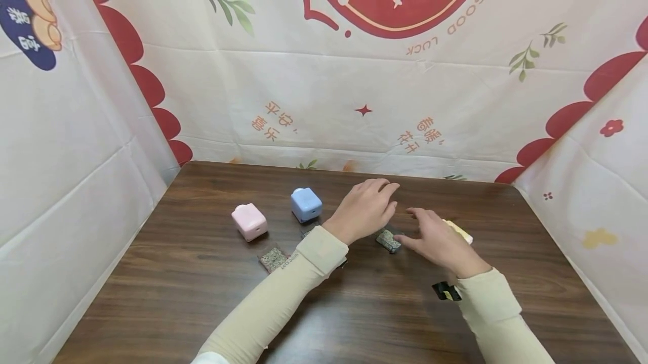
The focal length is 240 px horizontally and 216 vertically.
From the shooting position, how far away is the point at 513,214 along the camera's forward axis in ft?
2.13

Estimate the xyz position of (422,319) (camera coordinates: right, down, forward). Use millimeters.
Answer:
(201, 284, 448)

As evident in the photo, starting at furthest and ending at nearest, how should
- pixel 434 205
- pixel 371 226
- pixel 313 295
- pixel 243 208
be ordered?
pixel 434 205 > pixel 243 208 > pixel 313 295 > pixel 371 226

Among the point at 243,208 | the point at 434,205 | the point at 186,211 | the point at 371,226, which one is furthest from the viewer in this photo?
the point at 434,205

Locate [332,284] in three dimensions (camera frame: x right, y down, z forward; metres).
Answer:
(0.036, 0.233, 0.491)

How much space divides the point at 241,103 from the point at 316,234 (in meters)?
0.39

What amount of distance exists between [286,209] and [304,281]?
28.1cm

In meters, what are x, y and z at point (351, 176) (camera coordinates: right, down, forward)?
(0.116, -0.018, 0.752)

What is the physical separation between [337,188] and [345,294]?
0.30m

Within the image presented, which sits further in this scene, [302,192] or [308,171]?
[308,171]

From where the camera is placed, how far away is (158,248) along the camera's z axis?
0.53 metres

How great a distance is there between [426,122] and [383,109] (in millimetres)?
117

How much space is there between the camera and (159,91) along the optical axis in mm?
549

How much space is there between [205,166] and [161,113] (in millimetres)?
193

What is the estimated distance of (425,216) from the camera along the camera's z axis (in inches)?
17.23

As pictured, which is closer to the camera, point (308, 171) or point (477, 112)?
point (477, 112)

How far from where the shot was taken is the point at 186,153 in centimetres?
70.4

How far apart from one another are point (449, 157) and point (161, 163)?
2.563 ft

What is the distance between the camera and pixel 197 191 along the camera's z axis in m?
0.65

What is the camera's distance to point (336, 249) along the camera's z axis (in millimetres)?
363

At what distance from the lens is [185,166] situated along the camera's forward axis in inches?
28.39

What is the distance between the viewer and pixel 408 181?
72.7cm

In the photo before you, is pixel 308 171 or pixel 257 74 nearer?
pixel 257 74
